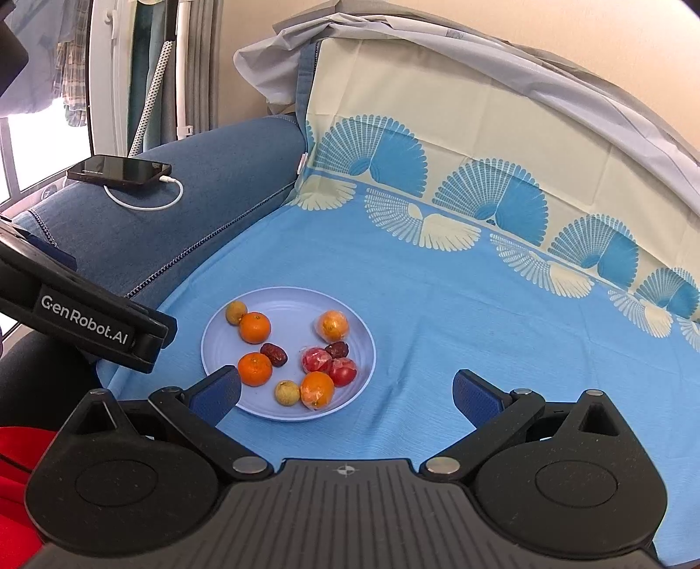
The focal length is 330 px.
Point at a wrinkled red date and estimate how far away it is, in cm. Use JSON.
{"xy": [275, 354], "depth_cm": 34.9}
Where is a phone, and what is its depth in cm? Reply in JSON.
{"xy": [120, 172], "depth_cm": 33.5}
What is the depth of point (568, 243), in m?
0.635
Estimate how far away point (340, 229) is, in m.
0.629
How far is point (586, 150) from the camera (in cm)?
53.4
